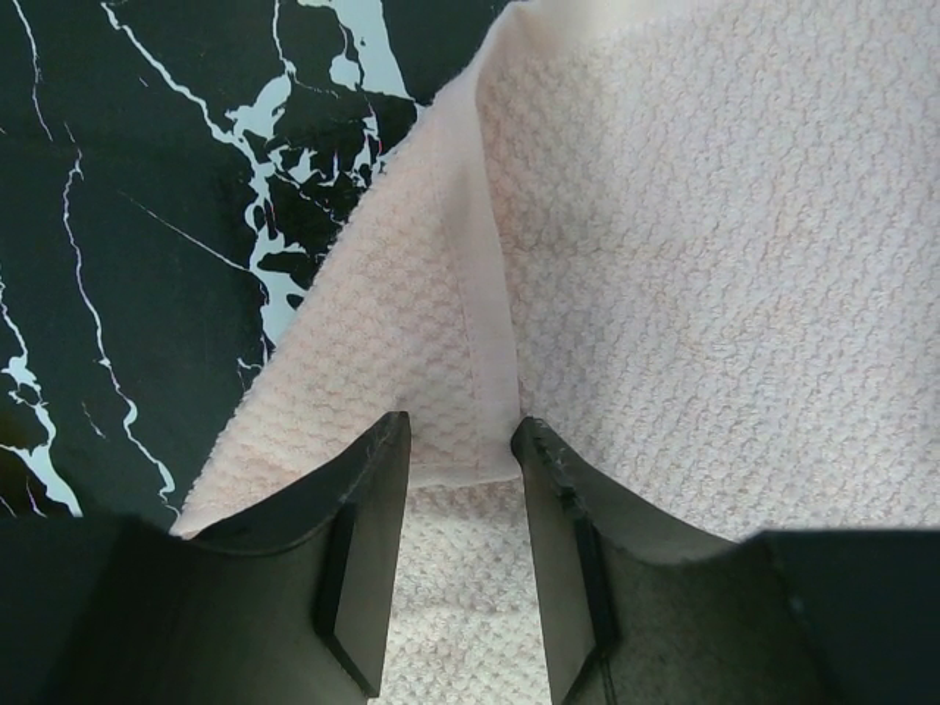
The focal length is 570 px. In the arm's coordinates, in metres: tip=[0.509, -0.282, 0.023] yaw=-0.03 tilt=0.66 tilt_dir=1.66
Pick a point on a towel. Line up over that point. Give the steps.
Towel: at (648, 235)
Going straight down, the gripper lands at: (464, 432)
Error right in the picture: about 0.044 m
Error up in the picture: about 0.050 m
Picture right, in the arm's axes = (cos(yaw), sin(yaw)) = (cos(-0.03), sin(-0.03)) = (1.000, -0.030)
Picture up, in the arm's axes = (-sin(yaw), cos(yaw)) = (0.030, 1.000)
Move = error right * picture right + error up * picture up = 0.044 * (1.000, -0.030) + 0.050 * (0.030, 1.000) = (0.045, 0.049) m
New position = tip + move = (0.509, -0.282) + (0.045, 0.049) = (0.554, -0.233) m
Length of the move = sqrt(0.045^2 + 0.049^2) = 0.067 m
Lined up to begin with (within 0.02 m)? 0.067 >= 0.02, so no
